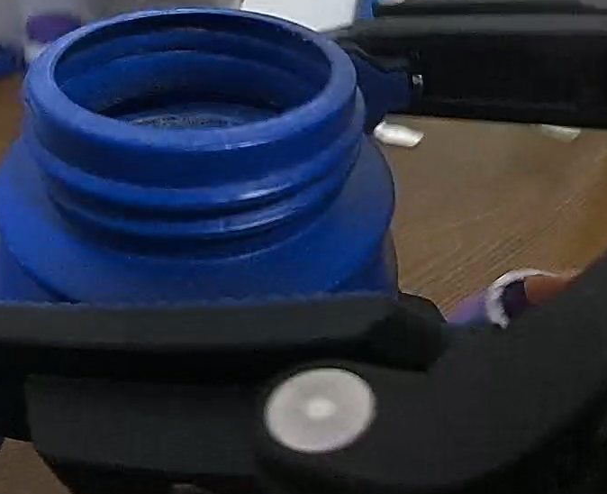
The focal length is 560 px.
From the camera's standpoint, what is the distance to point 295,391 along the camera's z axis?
0.107 feet

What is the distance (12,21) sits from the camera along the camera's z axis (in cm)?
40.9

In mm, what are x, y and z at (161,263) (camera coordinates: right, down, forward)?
(-15, 2, 58)

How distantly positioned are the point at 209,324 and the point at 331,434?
12mm

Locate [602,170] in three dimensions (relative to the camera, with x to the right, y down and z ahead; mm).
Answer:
(294, -53, 484)

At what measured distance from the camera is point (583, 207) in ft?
1.39

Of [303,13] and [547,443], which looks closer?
[547,443]

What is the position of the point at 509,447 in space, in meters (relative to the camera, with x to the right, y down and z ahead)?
(0.011, 0.011, 0.026)

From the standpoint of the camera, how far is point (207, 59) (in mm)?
78

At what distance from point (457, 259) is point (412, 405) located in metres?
0.33

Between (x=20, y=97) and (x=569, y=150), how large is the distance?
0.51 m

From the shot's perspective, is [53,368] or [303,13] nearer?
[53,368]

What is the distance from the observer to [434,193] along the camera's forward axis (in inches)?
15.69

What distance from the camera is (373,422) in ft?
0.10

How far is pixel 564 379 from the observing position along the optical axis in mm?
28

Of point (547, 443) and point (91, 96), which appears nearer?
point (547, 443)

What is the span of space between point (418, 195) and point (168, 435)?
0.37 metres

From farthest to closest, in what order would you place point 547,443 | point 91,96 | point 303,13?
point 303,13 → point 91,96 → point 547,443

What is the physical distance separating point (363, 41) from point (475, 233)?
29.4 cm

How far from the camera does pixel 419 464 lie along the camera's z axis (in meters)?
0.03

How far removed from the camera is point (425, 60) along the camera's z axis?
0.09 metres

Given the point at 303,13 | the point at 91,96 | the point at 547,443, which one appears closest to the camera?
the point at 547,443
